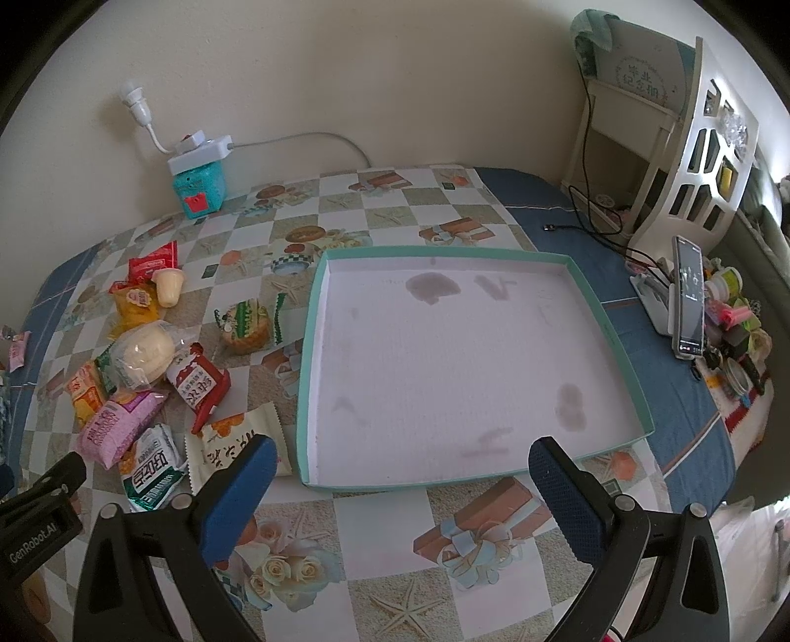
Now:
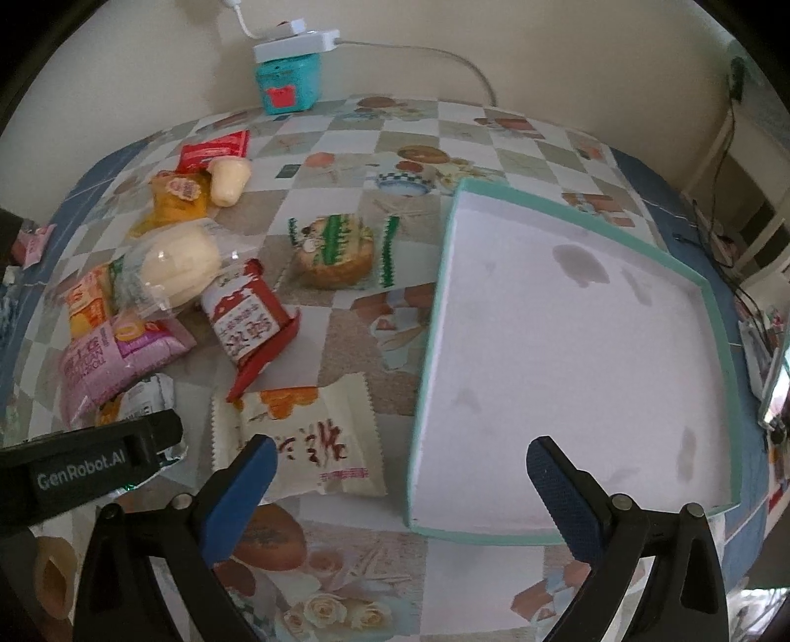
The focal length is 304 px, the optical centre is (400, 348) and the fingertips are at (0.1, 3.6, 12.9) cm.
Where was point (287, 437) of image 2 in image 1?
[230, 446]
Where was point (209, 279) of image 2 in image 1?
[169, 360]
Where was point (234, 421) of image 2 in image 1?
[199, 446]
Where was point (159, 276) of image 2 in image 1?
[138, 362]
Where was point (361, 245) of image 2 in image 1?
[259, 320]
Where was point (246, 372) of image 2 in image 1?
[201, 413]
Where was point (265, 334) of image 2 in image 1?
[209, 388]
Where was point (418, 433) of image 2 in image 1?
[308, 430]
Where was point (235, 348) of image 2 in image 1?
[192, 400]
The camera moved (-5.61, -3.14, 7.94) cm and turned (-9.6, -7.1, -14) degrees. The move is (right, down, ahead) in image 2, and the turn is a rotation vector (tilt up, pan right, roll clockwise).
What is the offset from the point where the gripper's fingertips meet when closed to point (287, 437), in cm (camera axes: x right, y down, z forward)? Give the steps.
Match in image 1: (230, 446)
Lens distortion: significant, but it mostly cancels in the depth
Without the rotation = (230, 446) rotated by (9.6, 7.1, 14) degrees = (269, 353)
Shift in y = 353 - 437 = -84 px
Pixels from centre = 353 - 348 = 5 px
Depth = (focal length * move down - pixels from centre * move ahead) / shift = (304 * (-3.14) - 5 * 7.94) / (-84) = (-954.56 - 39.7) / (-84) = -994.26 / (-84) = 11.8 cm
Right of the camera: about -4.8 cm
Down from the camera: about 3.8 cm
Offset = (right, down, depth) - fingertips = (-4.8, 3.8, 11.8) - (0.1, 3.6, 12.9) = (-4.9, 0.2, -1.1) cm
Between the fingers? maybe
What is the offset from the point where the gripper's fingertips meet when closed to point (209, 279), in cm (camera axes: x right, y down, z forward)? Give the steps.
Match in image 1: (169, 360)
Lens distortion: too large to triangulate
Estimated depth: about 14.6 cm
Right of the camera: about -10.9 cm
Down from the camera: about -3.9 cm
Offset = (right, down, depth) - fingertips = (-10.9, -3.9, 14.6) - (0.1, 3.6, 12.9) = (-11.0, -7.5, 1.7) cm
Between the fingers? no
